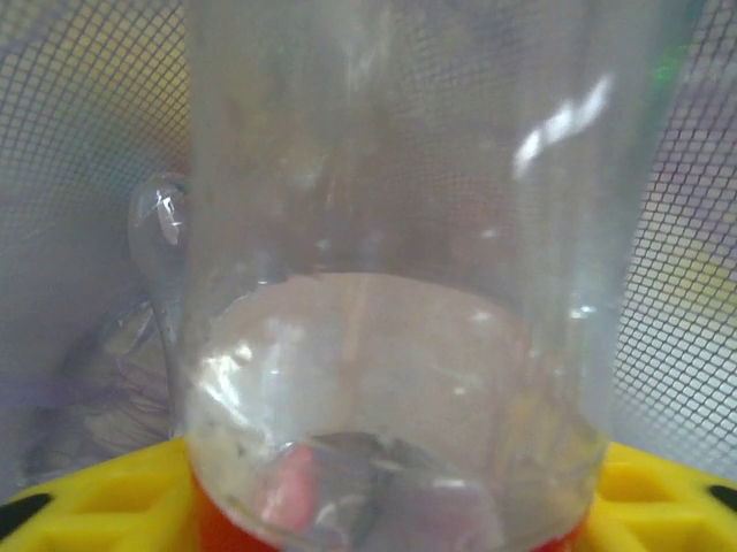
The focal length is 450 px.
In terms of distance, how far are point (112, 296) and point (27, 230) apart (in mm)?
64

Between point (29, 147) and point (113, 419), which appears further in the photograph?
point (29, 147)

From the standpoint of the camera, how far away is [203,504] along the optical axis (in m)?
0.069

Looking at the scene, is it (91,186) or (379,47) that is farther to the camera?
(91,186)

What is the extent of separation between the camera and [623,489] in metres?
0.072

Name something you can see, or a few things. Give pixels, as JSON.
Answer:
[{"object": "clear bottle", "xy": [392, 289]}]

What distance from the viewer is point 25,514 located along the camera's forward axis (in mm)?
60

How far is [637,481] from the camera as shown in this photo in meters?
0.071

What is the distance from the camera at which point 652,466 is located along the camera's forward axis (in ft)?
0.233

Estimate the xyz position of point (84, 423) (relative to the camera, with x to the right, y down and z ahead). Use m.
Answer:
(-0.163, 0.085, 0.257)

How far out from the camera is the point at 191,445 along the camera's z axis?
3.13 inches

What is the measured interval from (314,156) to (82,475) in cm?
19.7

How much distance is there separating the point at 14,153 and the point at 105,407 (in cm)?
17.2

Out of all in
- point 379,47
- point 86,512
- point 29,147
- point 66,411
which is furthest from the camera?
point 29,147

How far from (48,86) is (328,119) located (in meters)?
0.212

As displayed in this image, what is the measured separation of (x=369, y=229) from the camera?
0.250 metres

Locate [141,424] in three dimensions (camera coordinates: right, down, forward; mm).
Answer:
(-136, 89, 268)

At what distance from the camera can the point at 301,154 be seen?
0.791 ft
